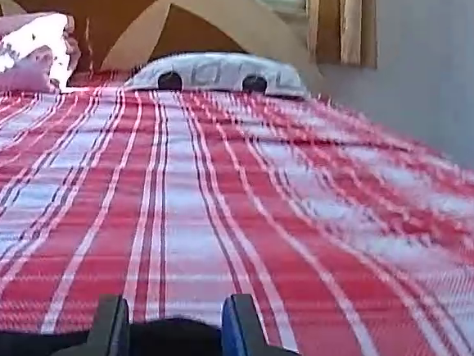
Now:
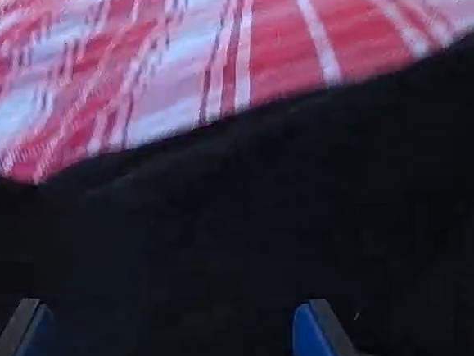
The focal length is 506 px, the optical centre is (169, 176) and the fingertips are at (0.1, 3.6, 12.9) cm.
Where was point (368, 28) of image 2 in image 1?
[105, 287]
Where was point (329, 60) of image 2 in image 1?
[55, 308]
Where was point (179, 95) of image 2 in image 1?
out of view
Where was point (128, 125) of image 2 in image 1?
out of view
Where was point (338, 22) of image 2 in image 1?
[92, 273]
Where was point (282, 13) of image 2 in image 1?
[65, 245]
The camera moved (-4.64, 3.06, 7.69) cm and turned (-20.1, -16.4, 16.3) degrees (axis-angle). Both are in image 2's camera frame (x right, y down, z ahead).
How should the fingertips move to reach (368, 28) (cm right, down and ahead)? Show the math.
In image 1: (105, 287)
Lens distortion: too large to triangulate
Depth ≈ 23.4 cm
Right of the camera ≈ 10.1 cm
Down from the camera ≈ -7.5 cm
Offset = (right, down, depth) - fingertips = (10.1, -7.5, 23.4) - (0.1, 3.6, 12.9) = (10.0, -11.1, 10.5) cm
If I closed now, would that point be between the fingertips? no
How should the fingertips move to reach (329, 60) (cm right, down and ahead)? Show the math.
In image 1: (55, 308)
Lens distortion: too large to triangulate
Depth ≈ 22.1 cm
Right of the camera ≈ 7.4 cm
Down from the camera ≈ -5.4 cm
Offset = (right, down, depth) - fingertips = (7.4, -5.4, 22.1) - (0.1, 3.6, 12.9) = (7.3, -9.0, 9.2) cm
If I closed now, would that point be between the fingertips? no
